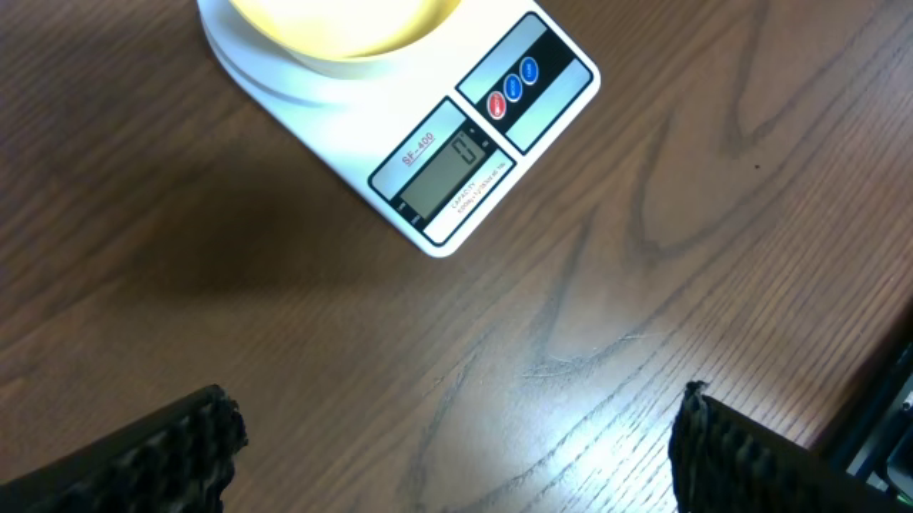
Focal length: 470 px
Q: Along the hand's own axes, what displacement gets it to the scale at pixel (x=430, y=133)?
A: left: 1.7 cm, up: 2.0 cm, forward: 19.3 cm
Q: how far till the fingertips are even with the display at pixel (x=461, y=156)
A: approx. 19.0 cm
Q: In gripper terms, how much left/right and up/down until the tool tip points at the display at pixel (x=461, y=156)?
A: right: 0.1 cm, up: 0.8 cm
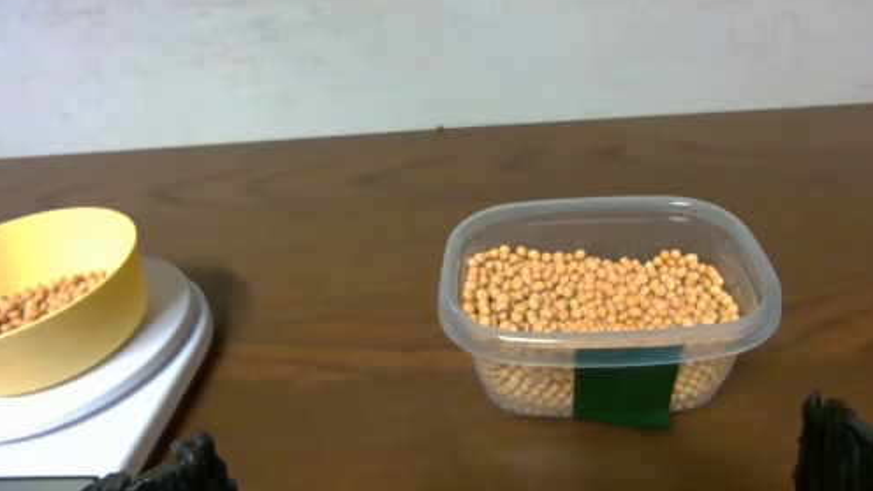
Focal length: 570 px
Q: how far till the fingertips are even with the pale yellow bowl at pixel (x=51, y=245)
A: approx. 24.0 cm
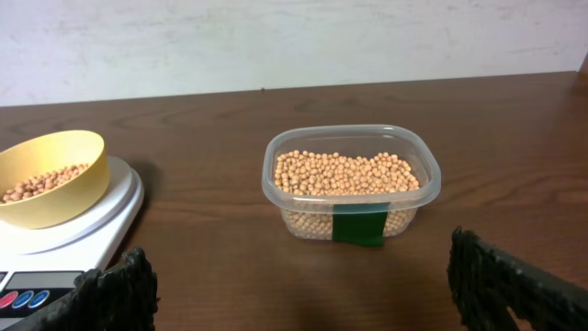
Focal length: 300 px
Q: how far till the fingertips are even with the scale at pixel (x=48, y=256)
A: approx. 14.2 cm
